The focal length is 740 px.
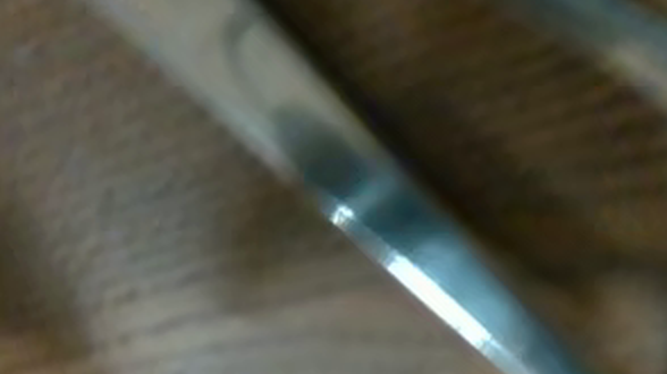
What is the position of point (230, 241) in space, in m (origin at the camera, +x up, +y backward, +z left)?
(-0.008, -0.104, 0.014)

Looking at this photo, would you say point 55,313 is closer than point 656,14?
No

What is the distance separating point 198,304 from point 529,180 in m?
0.051

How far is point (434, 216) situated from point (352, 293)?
0.055 feet

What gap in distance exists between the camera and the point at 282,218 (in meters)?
0.101

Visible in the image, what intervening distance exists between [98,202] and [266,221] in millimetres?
24

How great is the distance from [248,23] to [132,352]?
0.055m

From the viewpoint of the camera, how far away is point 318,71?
3.60 inches

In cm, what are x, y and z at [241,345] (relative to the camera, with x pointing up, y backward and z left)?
(-2.3, -11.1, 1.3)

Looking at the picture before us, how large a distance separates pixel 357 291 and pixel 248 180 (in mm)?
21

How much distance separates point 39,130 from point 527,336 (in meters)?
0.071

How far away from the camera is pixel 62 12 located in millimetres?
97

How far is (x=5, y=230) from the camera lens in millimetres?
112

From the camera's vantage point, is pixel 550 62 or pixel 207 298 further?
pixel 207 298

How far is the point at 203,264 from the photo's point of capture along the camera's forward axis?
0.350 ft

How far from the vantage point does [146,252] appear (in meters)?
0.108

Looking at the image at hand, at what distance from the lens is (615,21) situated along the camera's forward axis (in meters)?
0.081

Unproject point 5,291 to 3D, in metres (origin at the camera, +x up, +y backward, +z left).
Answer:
(-0.016, -0.116, 0.048)

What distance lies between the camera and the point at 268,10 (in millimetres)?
90

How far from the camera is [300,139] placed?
0.314ft

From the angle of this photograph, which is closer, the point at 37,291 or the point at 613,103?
the point at 613,103
